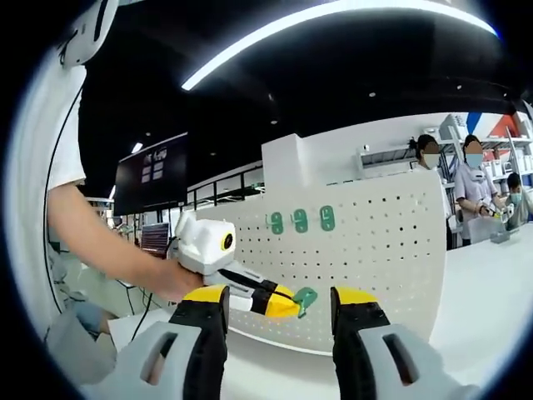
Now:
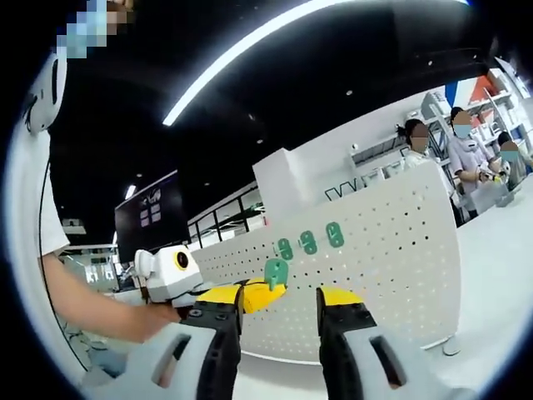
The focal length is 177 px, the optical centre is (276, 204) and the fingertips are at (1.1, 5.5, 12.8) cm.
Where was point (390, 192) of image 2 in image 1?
[388, 188]
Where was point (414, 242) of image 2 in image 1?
[402, 244]
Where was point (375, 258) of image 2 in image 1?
[361, 250]
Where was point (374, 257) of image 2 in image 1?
[361, 248]
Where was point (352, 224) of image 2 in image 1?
[346, 211]
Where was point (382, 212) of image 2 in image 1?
[377, 206]
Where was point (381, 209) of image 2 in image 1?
[376, 203]
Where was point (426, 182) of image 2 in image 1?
[425, 189]
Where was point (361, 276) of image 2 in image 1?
[344, 264]
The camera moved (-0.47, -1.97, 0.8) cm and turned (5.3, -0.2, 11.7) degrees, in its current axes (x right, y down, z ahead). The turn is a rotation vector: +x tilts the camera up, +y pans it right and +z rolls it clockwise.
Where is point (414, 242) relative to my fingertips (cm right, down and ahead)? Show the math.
Match in image 1: (402, 244)
Lens distortion: too large to triangulate
Estimated depth: about 21.9 cm
Right of the camera: about 22.6 cm
Down from the camera: about 6.3 cm
Offset = (right, down, depth) - fingertips = (22.6, 6.3, 21.9) - (1.1, 5.5, 12.8) = (21.5, 0.8, 9.1) cm
Between the fingers? no
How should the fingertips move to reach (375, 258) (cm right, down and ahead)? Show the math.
Match in image 1: (361, 250)
Lens distortion: too large to triangulate
Estimated depth: about 25.4 cm
Right of the camera: about 16.6 cm
Down from the camera: about 9.1 cm
Offset = (right, down, depth) - fingertips = (16.6, 9.1, 25.4) - (1.1, 5.5, 12.8) = (15.5, 3.6, 12.6) cm
Between the fingers? no
